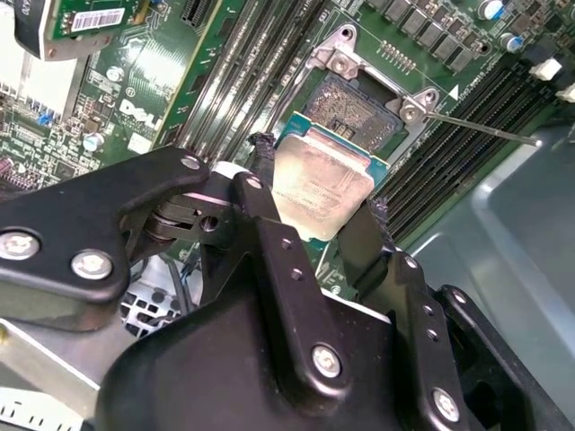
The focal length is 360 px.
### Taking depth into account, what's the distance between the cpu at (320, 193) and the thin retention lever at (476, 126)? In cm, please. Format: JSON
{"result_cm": 7.5}

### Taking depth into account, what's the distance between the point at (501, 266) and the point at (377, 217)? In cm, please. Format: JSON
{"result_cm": 8.6}

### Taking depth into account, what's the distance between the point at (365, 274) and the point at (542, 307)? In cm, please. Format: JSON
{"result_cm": 8.6}

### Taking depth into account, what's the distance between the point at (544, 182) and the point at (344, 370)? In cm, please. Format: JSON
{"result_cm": 17.9}

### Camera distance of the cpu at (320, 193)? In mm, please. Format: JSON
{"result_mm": 147}

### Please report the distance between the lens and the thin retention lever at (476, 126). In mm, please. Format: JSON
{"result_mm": 154}

